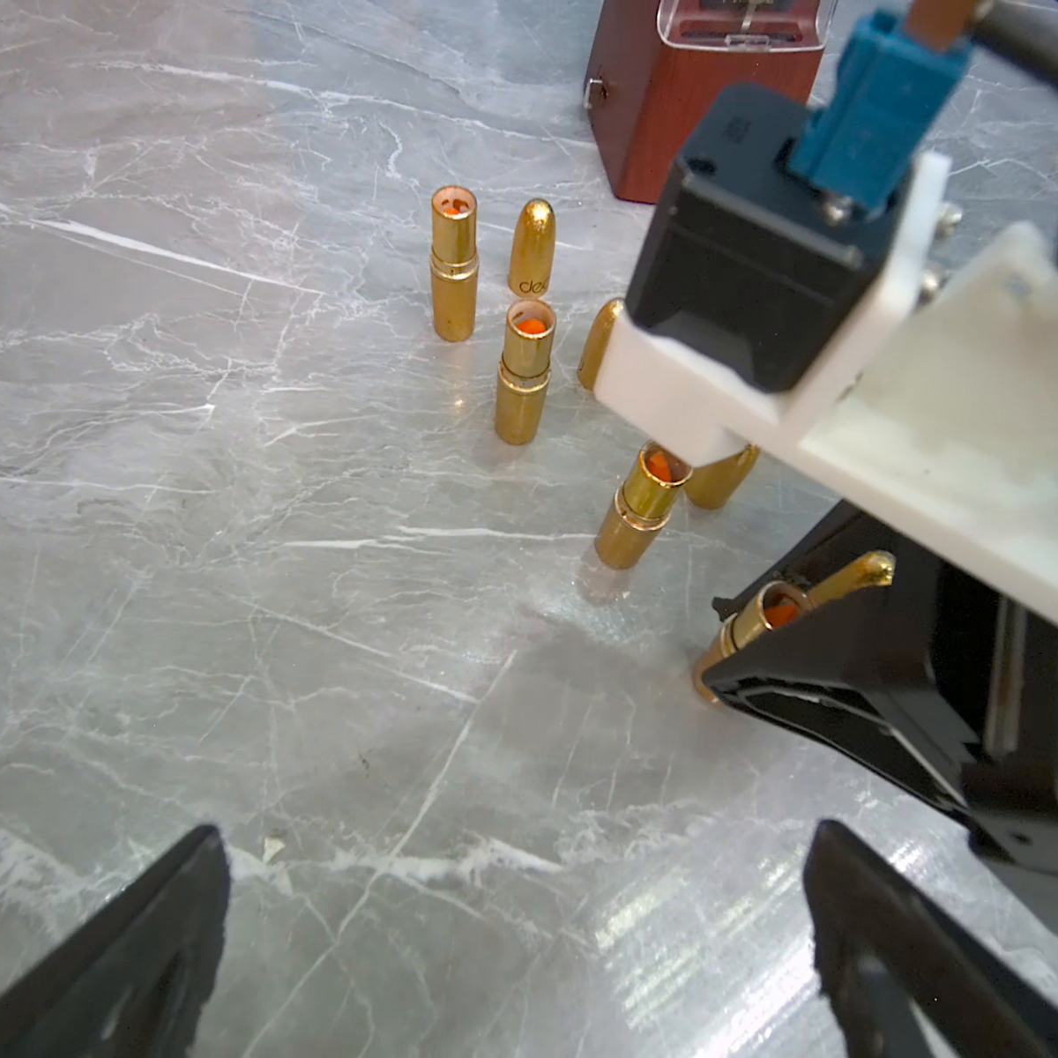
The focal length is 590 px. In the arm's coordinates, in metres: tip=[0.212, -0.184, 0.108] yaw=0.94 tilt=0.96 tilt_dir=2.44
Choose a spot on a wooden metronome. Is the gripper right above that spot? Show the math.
Wooden metronome: at (672, 49)
Going straight down, the gripper lands at: (486, 854)
Offset right in the picture: about 0.068 m
Offset up in the picture: about 0.290 m
Picture right, in the arm's axes = (cos(yaw), sin(yaw)) = (cos(0.94), sin(0.94)) = (0.590, 0.808)
Picture up, in the arm's axes = (-sin(yaw), cos(yaw)) = (-0.808, 0.590)
Move = offset right * picture right + offset up * picture up = 0.068 * (0.590, 0.808) + 0.290 * (-0.808, 0.590) = (-0.194, 0.226) m
New position = tip + move = (0.212, -0.184) + (-0.194, 0.226) = (0.018, 0.042) m
Length of the move = sqrt((-0.194)^2 + 0.226^2) = 0.298 m
Lined up (within 0.02 m)? 0.298 >= 0.02, so no
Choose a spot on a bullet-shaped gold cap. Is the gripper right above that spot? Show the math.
Bullet-shaped gold cap: at (536, 222)
Going straight down, the gripper lands at: (486, 854)
Offset right in the picture: about 0.012 m
Offset up in the picture: about 0.218 m
Picture right, in the arm's axes = (cos(yaw), sin(yaw)) = (cos(0.94), sin(0.94)) = (0.590, 0.808)
Picture up, in the arm's axes = (-sin(yaw), cos(yaw)) = (-0.808, 0.590)
Move = offset right * picture right + offset up * picture up = 0.012 * (0.590, 0.808) + 0.218 * (-0.808, 0.590) = (-0.169, 0.138) m
New position = tip + move = (0.212, -0.184) + (-0.169, 0.138) = (0.043, -0.046) m
Length of the move = sqrt((-0.169)^2 + 0.138^2) = 0.218 m
Lined up (within 0.02 m)? 0.218 >= 0.02, so no
